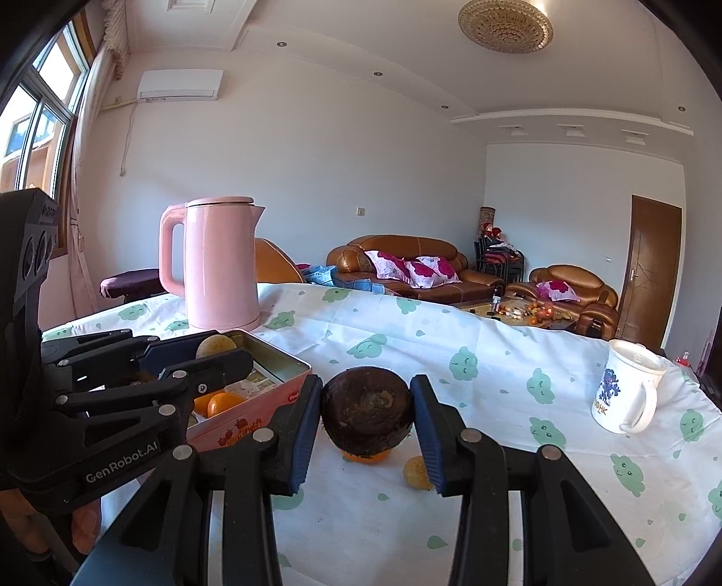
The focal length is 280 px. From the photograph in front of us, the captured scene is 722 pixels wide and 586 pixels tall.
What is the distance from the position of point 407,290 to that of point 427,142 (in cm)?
235.6

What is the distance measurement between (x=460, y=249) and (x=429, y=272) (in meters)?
1.599

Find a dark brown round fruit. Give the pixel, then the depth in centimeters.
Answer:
[366,407], 10.6 centimeters

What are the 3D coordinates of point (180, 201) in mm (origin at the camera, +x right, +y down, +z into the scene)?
(-1575, -939, 1860)

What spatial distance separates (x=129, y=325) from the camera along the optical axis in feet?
1.241

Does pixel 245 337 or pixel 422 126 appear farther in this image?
pixel 422 126

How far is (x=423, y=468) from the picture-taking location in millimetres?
176

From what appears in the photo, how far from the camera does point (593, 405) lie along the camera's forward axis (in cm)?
25.5

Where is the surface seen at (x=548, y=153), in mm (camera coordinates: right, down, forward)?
(2868, -2451, 3072)

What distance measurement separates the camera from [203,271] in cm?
38.8

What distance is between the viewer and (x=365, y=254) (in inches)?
106.21

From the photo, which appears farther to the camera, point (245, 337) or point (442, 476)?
point (245, 337)

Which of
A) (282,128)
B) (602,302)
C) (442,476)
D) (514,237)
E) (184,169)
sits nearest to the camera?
(442,476)

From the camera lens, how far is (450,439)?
0.077 metres

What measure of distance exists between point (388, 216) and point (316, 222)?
94.6 centimetres

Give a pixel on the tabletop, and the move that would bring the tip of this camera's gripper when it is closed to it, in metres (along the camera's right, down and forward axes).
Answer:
(519, 374), offset (0.221, 0.055, 0.216)

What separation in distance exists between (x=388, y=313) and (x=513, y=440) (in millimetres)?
284

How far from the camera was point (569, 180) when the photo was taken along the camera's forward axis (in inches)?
115.06

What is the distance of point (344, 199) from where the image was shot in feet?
9.178
